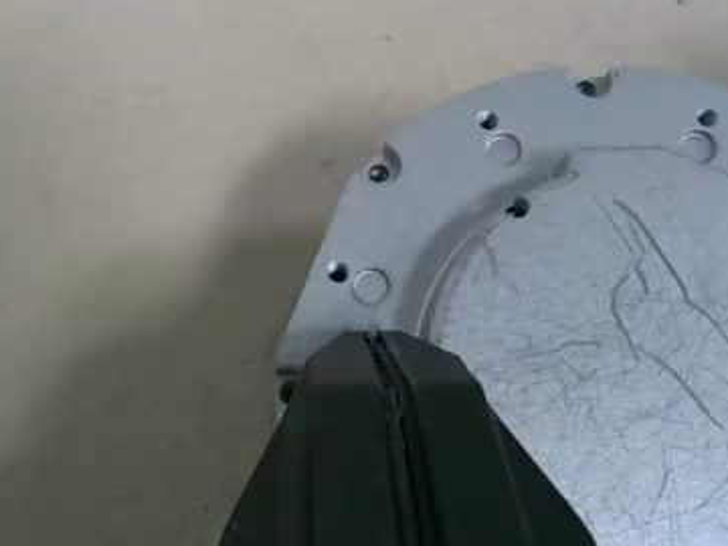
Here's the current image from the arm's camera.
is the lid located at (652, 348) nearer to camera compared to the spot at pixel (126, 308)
yes

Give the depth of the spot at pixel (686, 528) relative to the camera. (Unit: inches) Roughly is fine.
Looks like 4 inches.

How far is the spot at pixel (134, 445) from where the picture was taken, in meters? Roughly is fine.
The camera is 0.12 meters from the spot at pixel (134, 445).

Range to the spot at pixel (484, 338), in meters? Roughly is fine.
It's roughly 0.10 meters from the lens.

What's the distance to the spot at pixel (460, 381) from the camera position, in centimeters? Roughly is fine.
It's roughly 8 centimeters from the lens.

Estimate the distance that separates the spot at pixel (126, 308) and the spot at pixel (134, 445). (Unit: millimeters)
23 millimeters

